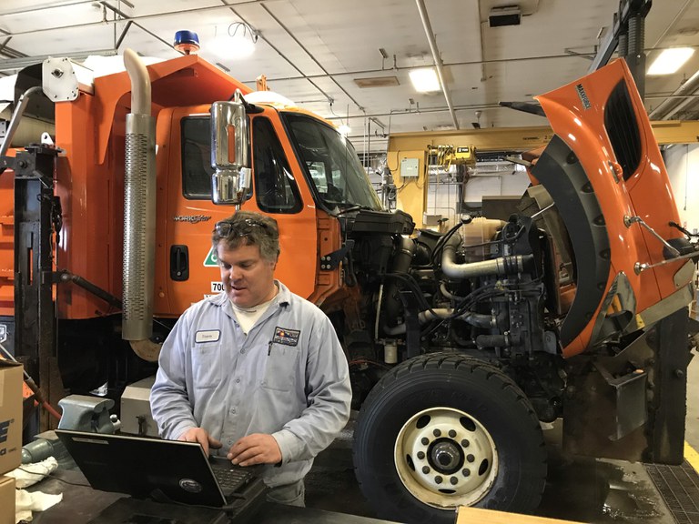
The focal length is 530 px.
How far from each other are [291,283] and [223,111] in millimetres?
1302

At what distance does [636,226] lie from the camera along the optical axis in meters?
2.83

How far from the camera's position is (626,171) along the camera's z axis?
9.58 feet

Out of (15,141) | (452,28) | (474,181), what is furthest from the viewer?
(474,181)

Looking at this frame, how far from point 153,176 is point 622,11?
3064mm

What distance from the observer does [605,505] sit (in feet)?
12.1

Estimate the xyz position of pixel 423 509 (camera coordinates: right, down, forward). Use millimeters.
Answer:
(432, 1444, 3109)

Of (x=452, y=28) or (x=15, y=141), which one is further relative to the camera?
(x=452, y=28)

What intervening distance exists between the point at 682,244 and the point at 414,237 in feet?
7.39

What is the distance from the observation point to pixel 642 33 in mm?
3049

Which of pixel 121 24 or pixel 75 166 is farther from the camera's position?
pixel 121 24

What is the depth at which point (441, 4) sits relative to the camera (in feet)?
22.3

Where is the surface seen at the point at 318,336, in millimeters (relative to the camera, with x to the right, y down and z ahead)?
(-110, 259, 1867)

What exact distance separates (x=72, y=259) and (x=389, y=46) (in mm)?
6353

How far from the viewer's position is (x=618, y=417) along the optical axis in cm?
313

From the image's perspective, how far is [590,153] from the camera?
9.36ft

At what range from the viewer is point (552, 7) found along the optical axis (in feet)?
22.8

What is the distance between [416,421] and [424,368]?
1.10 feet

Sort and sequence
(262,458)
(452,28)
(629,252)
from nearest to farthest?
(262,458)
(629,252)
(452,28)

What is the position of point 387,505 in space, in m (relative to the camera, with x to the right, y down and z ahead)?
(0.22, 1.44, 3.17)

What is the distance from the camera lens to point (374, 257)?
3.78 m

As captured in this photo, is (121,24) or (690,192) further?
(690,192)

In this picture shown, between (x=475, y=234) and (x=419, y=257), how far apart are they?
80 centimetres
